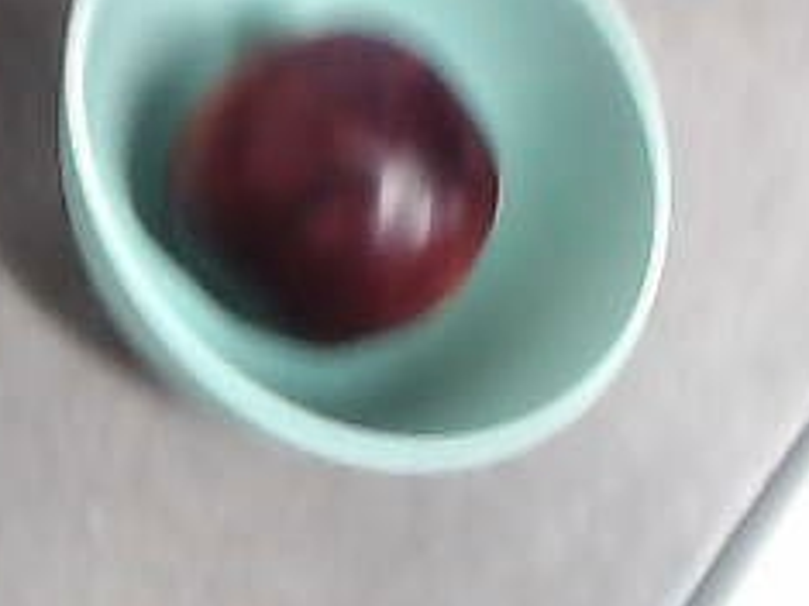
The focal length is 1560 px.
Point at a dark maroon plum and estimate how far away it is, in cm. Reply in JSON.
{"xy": [339, 180], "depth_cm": 27.9}
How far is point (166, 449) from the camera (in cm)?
31.7
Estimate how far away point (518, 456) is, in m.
0.35
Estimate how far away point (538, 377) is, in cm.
30.2
